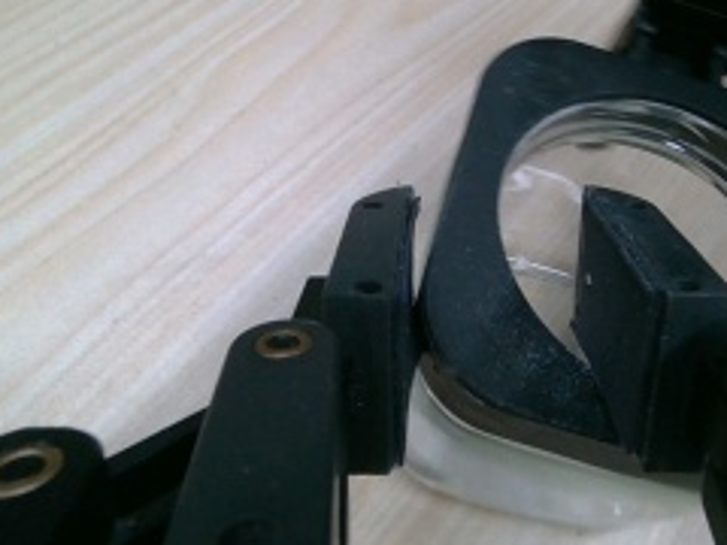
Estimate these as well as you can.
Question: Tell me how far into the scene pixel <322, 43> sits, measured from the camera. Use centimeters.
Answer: 22

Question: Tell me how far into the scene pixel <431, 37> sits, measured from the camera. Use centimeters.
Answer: 23

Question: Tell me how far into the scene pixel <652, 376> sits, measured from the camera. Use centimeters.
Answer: 8

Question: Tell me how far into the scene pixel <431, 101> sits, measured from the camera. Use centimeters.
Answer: 21

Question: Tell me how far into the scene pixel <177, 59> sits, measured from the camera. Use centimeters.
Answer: 21

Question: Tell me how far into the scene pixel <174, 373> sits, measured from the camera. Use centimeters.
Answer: 17

